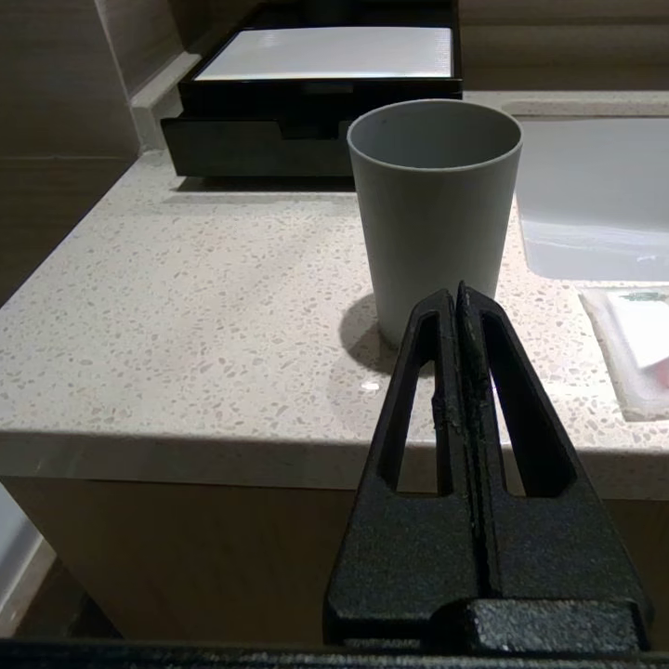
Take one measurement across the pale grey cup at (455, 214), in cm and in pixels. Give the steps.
Physical size ≈ 6.6 cm
Endpoints: (363, 230), (511, 205)
Size in the image = √((511 − 363)² + (230 − 205)²) = 150 px
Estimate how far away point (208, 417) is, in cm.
28.9
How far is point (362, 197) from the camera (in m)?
0.261
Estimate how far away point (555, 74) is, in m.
0.629
